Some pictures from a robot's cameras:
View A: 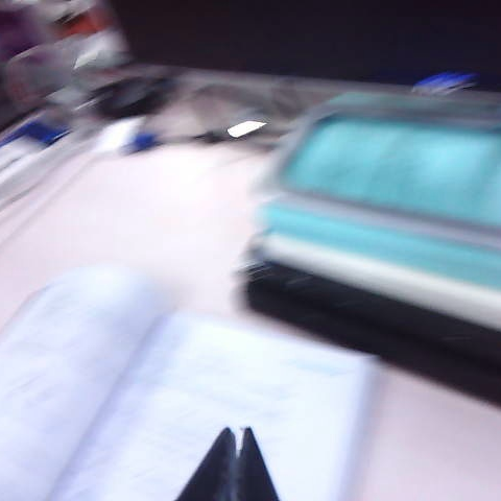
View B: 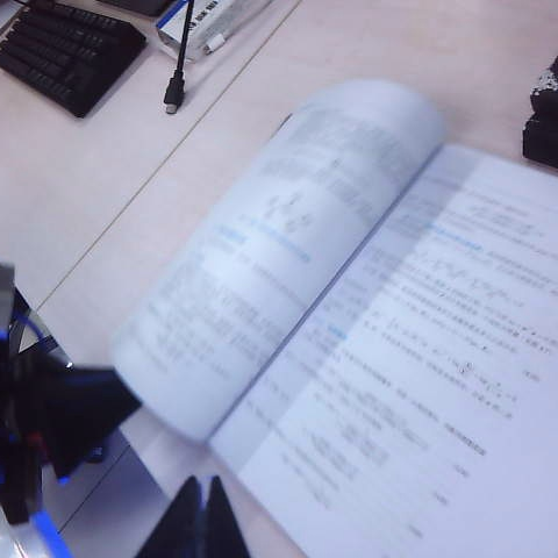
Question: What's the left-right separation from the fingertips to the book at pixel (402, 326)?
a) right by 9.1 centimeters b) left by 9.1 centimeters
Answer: a) right by 9.1 centimeters

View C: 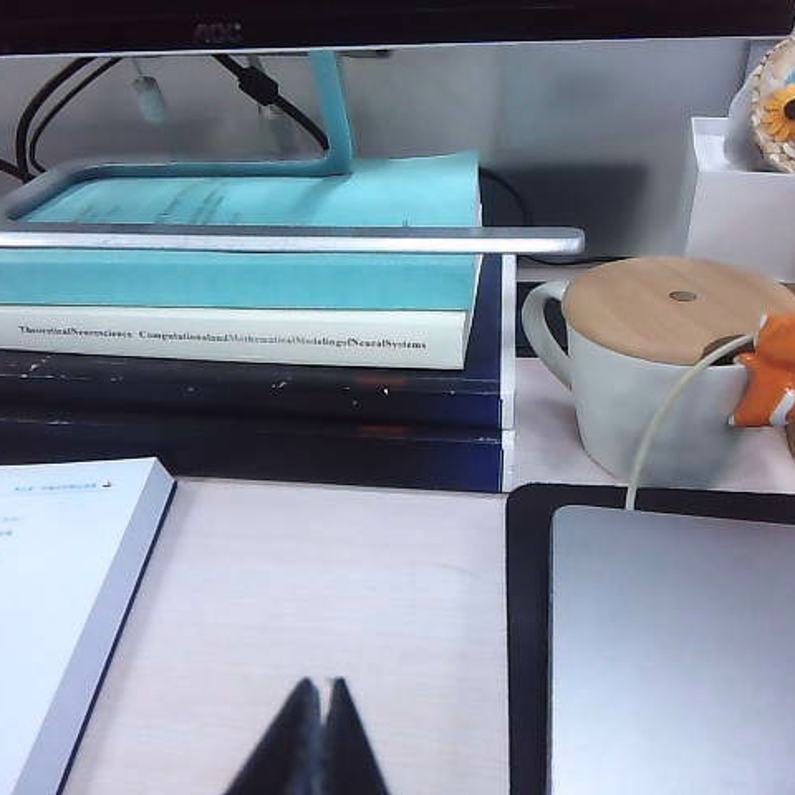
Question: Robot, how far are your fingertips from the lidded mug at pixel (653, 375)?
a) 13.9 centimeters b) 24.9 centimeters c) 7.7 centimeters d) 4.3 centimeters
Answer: b) 24.9 centimeters

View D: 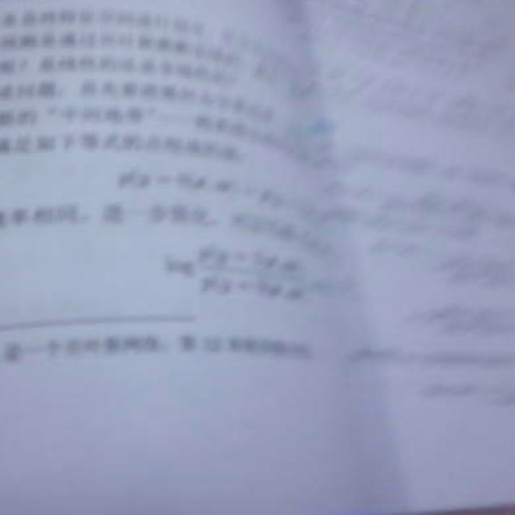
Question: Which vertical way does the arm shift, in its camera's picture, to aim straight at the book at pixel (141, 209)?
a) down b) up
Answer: b) up

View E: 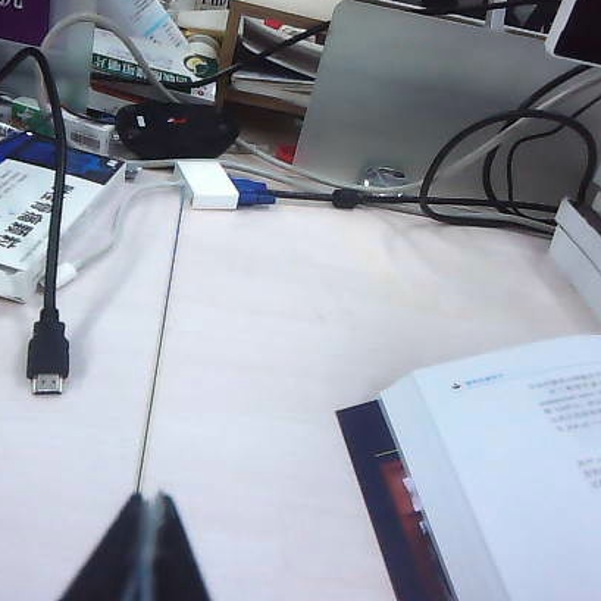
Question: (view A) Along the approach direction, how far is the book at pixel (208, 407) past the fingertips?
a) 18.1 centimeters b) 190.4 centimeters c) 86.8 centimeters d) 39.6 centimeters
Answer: a) 18.1 centimeters

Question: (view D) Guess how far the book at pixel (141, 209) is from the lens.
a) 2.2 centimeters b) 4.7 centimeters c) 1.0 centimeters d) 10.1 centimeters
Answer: d) 10.1 centimeters

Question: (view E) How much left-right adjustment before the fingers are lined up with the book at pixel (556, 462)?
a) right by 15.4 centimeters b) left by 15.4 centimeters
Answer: a) right by 15.4 centimeters

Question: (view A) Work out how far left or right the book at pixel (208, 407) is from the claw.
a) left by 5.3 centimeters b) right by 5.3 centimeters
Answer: a) left by 5.3 centimeters

